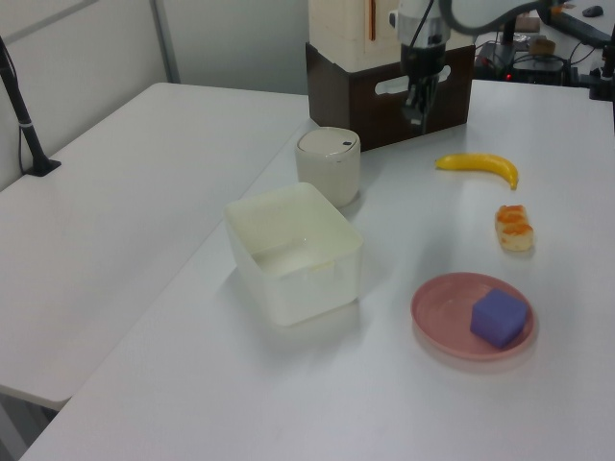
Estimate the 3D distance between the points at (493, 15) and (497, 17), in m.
0.007
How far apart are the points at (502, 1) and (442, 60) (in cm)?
19.9
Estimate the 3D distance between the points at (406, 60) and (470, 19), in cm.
18.4
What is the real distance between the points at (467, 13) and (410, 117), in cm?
26.2
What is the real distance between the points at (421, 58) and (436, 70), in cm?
3.8
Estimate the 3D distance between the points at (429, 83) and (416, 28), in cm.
12.6
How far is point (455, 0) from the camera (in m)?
0.812
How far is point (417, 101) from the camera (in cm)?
103.5
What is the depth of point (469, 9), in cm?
80.8
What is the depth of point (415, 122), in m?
1.075
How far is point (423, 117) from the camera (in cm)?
106.3
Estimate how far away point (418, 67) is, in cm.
98.6
